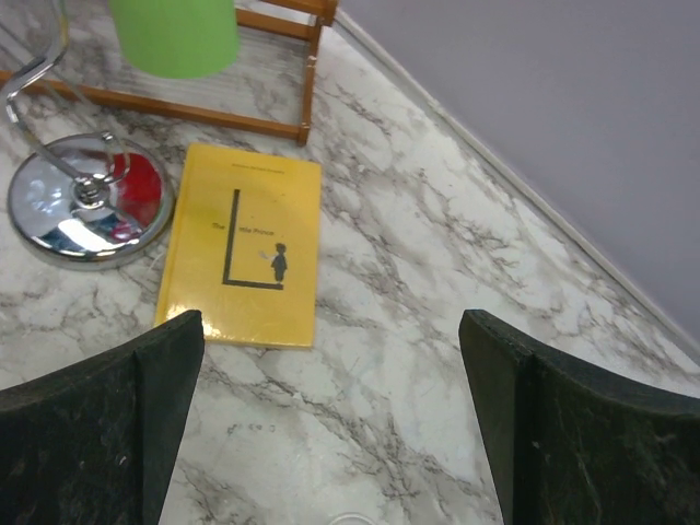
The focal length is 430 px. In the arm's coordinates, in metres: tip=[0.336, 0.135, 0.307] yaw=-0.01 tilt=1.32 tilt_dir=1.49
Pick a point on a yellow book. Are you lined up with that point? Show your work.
Yellow book: pixel (244, 240)
Where the gripper would land if lowered straight down: (257, 408)
Error right in the image ≈ -0.028 m
Error up in the image ≈ 0.163 m
Image right, in the arm's axes = (cos(yaw), sin(yaw)) = (cos(-0.01), sin(-0.01)) = (1.000, -0.010)
Image up, in the arm's axes = (-sin(yaw), cos(yaw)) = (0.010, 1.000)
Move = error right * image right + error up * image up = -0.028 * (1.000, -0.010) + 0.163 * (0.010, 1.000) = (-0.026, 0.163) m
Goal = tip + move = (0.336, 0.135) + (-0.026, 0.163) = (0.310, 0.298) m
Distance to move = sqrt((-0.026)^2 + 0.163^2) = 0.165 m
Lined up (within 0.02 m)? 0.165 >= 0.02, so no
